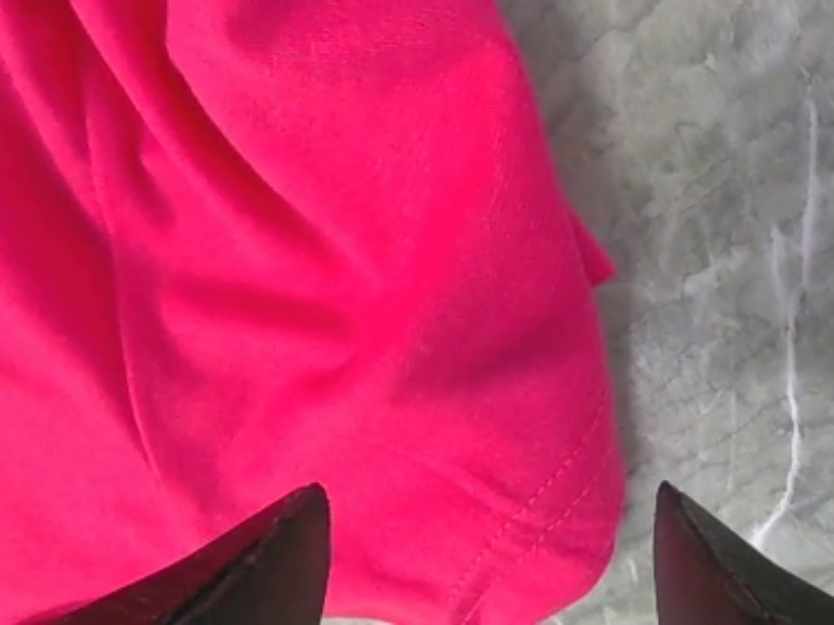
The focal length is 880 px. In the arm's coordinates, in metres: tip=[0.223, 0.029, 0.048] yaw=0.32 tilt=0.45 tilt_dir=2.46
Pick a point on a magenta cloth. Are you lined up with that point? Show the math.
Magenta cloth: at (181, 223)
Where the gripper would land: (531, 425)
Offset right in the picture ≈ -0.074 m
Offset up in the picture ≈ 0.035 m
Picture right, in the arm's axes = (cos(yaw), sin(yaw)) = (cos(0.32), sin(0.32)) = (0.949, 0.315)
Picture up, in the arm's axes = (-sin(yaw), cos(yaw)) = (-0.315, 0.949)
Move = offset right × picture right + offset up × picture up = -0.074 × (0.949, 0.315) + 0.035 × (-0.315, 0.949) = (-0.081, 0.010) m
New position = tip + move = (0.223, 0.029) + (-0.081, 0.010) = (0.142, 0.039) m
Distance to move = √((-0.081)² + 0.010²) = 0.082 m
Lined up (within 0.02 m)? 0.082 ≥ 0.02, so no
